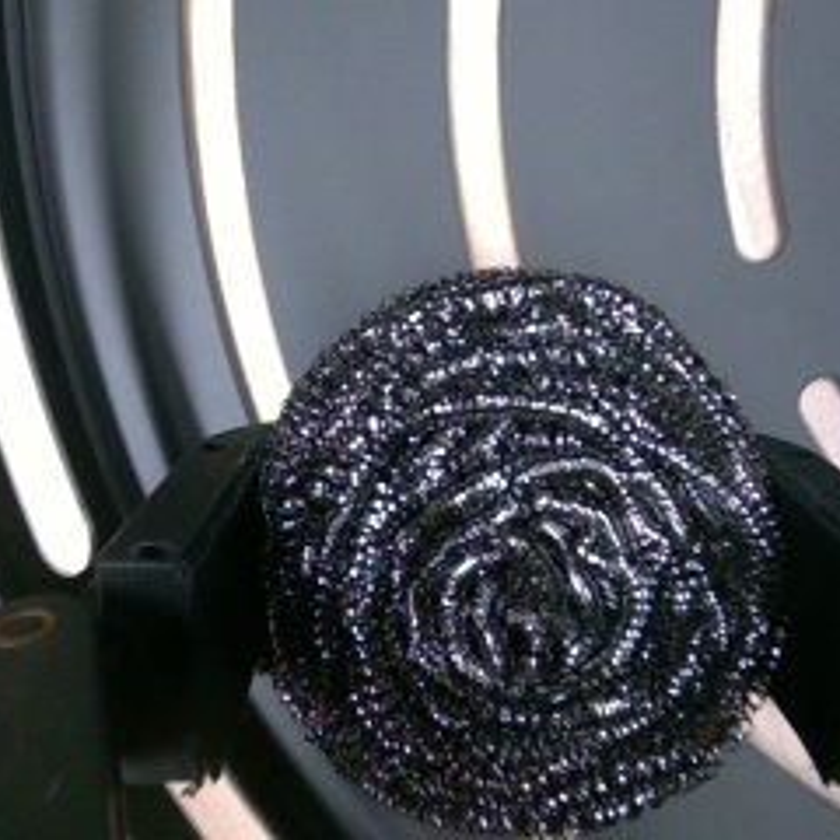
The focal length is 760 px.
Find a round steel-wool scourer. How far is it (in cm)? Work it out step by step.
Position in the image: (526, 568)
Endpoints: (274, 551), (778, 551)
Span in pixels = 778 - 274 = 504 px
Real span: about 4.9 cm
Depth = focal length * real span / span in pixels = 760 * 4.9 / 504 = 7.4 cm
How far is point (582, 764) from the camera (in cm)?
7.1
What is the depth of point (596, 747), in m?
0.07
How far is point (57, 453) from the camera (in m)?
0.13
